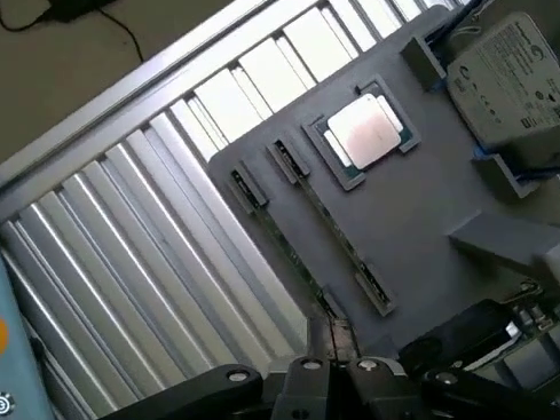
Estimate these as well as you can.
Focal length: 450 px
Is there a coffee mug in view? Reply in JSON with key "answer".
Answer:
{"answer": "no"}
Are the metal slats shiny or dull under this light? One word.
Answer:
Shiny
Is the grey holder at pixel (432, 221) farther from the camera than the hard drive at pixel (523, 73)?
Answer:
yes
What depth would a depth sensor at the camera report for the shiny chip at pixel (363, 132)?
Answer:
about 308 mm
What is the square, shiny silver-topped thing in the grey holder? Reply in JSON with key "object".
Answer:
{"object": "computer processor"}
